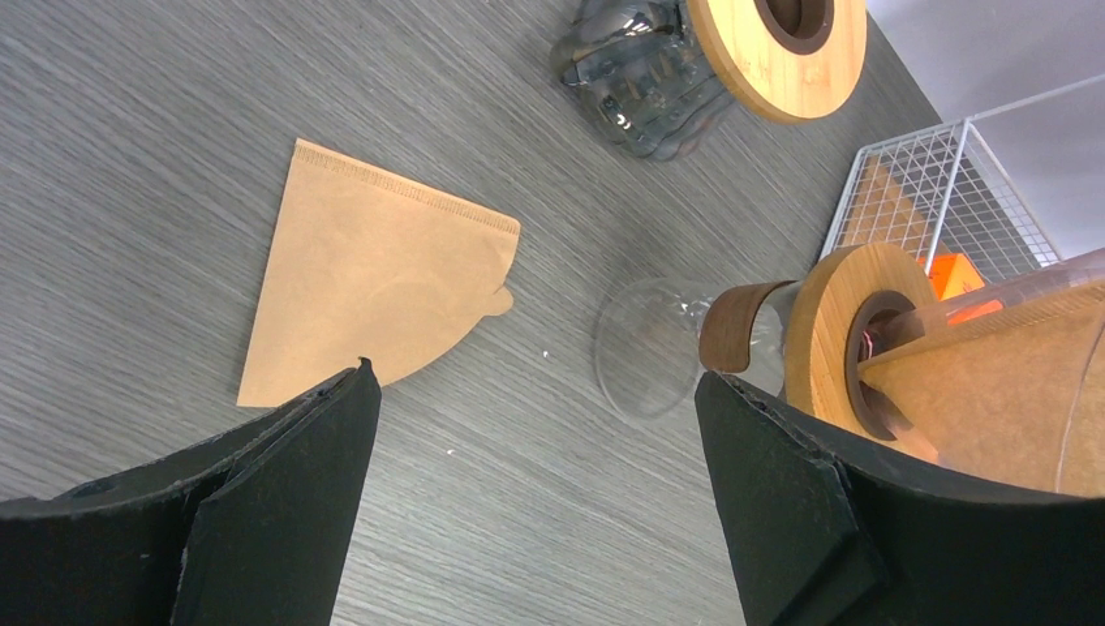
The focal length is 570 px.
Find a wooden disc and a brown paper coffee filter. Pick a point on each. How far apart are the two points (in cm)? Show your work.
Wooden disc: pixel (792, 81), depth ~ 26.1 cm
Brown paper coffee filter: pixel (392, 253), depth ~ 26.2 cm
Gap across the image ~ 20.3 cm
Depth gap = 26.2 - 26.1 = 0.1 cm
Straight-line distance = sqrt(gap across the image**2 + depth gap**2) = sqrt(20.3**2 + 0.1**2) = 20.3 cm
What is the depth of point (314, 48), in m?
0.257
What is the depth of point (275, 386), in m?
0.236
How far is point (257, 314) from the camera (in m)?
0.235
